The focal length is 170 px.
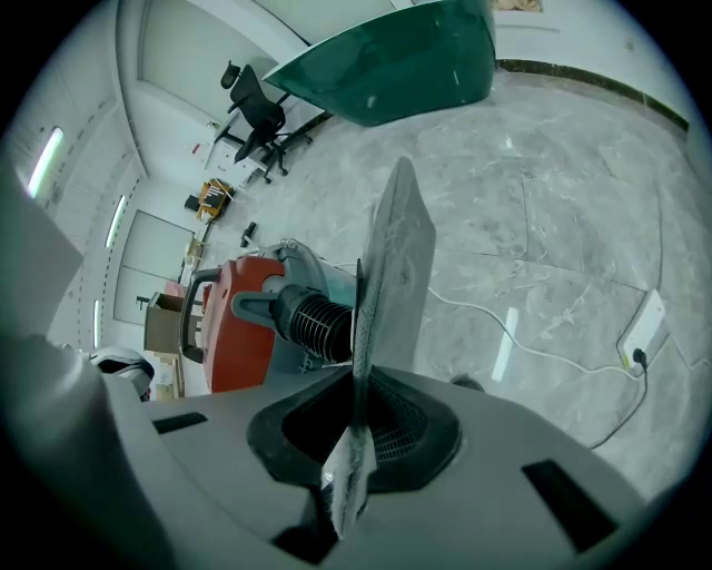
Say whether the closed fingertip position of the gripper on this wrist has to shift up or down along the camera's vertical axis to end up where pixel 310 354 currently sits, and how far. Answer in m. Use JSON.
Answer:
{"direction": "down", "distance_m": 0.041}

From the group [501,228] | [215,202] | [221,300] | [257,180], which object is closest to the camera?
[221,300]

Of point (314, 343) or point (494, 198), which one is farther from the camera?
point (494, 198)

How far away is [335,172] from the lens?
0.886 meters

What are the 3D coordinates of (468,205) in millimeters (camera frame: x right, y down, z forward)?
(357, -249, 447)

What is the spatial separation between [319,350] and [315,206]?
930 millimetres

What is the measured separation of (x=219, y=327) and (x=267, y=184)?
1997mm

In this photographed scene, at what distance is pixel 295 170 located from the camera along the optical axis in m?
1.239

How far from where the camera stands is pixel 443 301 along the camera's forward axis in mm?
440

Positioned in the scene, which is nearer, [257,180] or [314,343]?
[314,343]

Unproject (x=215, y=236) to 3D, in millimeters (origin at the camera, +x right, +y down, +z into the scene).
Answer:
(-2996, -999, 2884)

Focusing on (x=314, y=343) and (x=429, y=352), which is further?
(x=429, y=352)

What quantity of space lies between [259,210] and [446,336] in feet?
5.933

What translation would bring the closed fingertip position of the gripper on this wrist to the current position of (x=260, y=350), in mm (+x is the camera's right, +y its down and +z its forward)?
(-101, 22, 62)

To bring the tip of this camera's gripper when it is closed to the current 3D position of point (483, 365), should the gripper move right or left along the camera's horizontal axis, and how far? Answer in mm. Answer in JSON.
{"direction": "right", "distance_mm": 331}

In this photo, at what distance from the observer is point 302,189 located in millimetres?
1053

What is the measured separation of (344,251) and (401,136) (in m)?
0.674

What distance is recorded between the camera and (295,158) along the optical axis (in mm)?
1345

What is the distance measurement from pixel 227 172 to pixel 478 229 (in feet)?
9.330

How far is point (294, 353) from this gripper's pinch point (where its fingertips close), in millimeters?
118

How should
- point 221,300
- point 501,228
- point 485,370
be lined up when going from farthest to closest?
point 501,228 → point 485,370 → point 221,300

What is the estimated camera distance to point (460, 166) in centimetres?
48.4

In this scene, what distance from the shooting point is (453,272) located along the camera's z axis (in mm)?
441

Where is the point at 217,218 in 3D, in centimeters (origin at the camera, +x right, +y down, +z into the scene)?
(-331.1, -154.8, 318.9)

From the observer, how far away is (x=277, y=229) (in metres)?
1.091

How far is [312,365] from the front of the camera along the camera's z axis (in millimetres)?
210

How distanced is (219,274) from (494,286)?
586 millimetres
